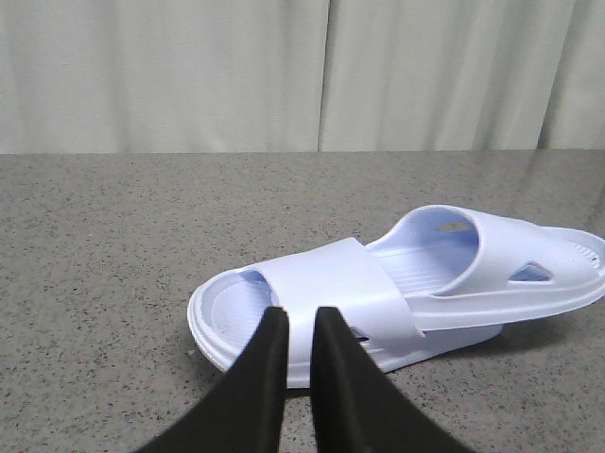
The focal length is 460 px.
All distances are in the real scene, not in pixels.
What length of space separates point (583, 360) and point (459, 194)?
0.271 meters

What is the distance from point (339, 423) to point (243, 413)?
0.58 inches

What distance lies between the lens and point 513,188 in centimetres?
61.8

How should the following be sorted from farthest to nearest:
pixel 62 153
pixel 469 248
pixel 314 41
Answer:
pixel 314 41
pixel 62 153
pixel 469 248

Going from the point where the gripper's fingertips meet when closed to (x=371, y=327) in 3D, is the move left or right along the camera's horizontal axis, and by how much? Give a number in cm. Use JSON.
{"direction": "right", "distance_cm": 4.1}

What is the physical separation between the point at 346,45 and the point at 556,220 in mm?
329

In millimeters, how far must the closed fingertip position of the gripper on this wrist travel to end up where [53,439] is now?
196

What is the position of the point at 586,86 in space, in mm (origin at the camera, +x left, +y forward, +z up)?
(-464, 770, 199)

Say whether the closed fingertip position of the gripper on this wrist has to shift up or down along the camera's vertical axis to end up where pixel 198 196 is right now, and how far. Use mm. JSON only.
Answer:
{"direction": "up", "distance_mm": 45}

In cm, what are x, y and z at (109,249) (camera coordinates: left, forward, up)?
(16.1, 39.0, -3.5)

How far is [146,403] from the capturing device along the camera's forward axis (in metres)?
0.264

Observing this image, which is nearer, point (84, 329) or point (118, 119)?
point (84, 329)

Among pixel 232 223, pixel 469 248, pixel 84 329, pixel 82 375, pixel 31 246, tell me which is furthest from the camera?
pixel 232 223

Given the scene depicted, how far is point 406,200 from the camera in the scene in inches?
21.37

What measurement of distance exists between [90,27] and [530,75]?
1.997ft

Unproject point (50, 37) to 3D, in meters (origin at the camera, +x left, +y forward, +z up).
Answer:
(0.264, 0.492, 0.179)

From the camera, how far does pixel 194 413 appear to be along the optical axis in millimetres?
69

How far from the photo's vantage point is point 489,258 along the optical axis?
283 millimetres

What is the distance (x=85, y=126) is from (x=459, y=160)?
503 millimetres

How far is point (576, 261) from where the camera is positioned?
11.98 inches

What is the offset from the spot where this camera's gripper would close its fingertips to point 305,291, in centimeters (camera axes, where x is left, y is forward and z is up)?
(-0.2, 17.0, -1.8)

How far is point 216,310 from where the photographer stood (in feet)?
0.955

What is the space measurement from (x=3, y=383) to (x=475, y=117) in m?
0.669

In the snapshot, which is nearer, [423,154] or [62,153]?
[62,153]

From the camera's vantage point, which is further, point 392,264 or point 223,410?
point 392,264

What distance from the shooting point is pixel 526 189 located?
2.032ft

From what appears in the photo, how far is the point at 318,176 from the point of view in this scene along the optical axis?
0.575 metres
